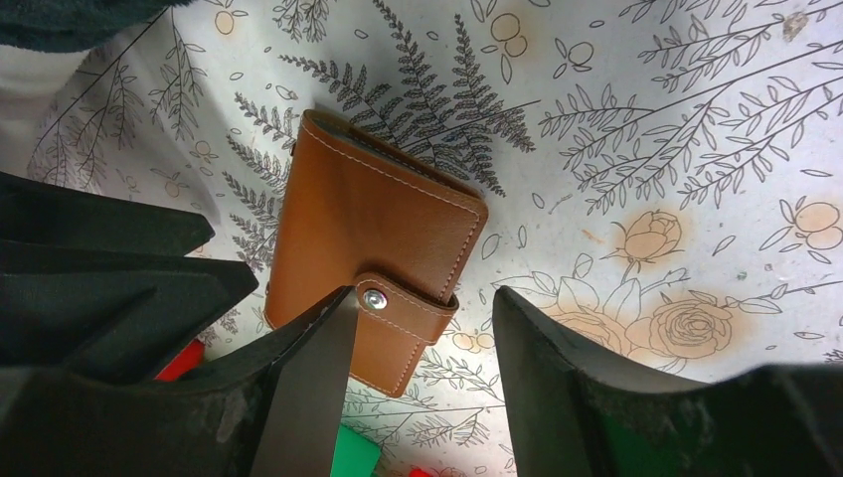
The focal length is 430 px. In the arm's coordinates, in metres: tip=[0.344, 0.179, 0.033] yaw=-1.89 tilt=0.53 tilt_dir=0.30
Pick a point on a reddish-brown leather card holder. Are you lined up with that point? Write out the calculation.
Reddish-brown leather card holder: at (385, 219)
Spot straight below the gripper: (433, 280)
Gap right in the image ≈ -0.017 m
Gap up in the image ≈ 0.023 m
Image right, in the arm's axes = (cos(yaw), sin(yaw)) = (cos(-1.89), sin(-1.89)) = (-0.314, -0.949)
Image up, in the arm's axes = (-sin(yaw), cos(yaw)) = (0.949, -0.314)
Move = gap right × image right + gap up × image up = -0.017 × (-0.314, -0.949) + 0.023 × (0.949, -0.314) = (0.027, 0.009) m
Goal = tip + move = (0.344, 0.179) + (0.027, 0.009) = (0.371, 0.188) m
Distance to move = √(0.027² + 0.009²) = 0.028 m
Lined up (within 0.02 m)? 0.028 ≥ 0.02, so no
